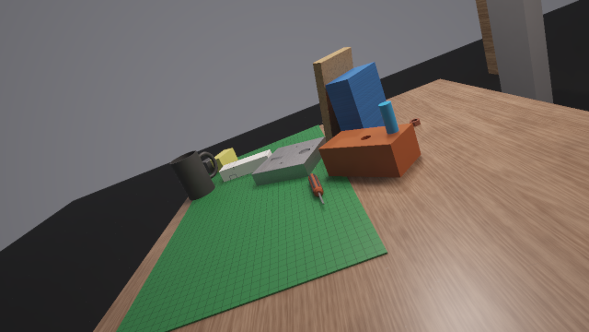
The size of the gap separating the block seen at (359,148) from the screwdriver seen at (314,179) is 2.0cm.
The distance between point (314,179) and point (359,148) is 9.8cm.
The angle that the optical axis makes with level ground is 19°.
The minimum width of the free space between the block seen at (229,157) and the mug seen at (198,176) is 6.8cm.
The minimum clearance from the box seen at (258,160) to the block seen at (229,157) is 6.4cm.
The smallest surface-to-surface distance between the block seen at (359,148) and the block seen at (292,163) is 5.0cm.
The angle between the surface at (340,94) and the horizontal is 90°.
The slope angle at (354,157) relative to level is 90°.
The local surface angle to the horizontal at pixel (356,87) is 90°.
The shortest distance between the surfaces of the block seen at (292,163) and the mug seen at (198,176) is 14.5cm.
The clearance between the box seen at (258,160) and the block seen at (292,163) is 1.1cm.
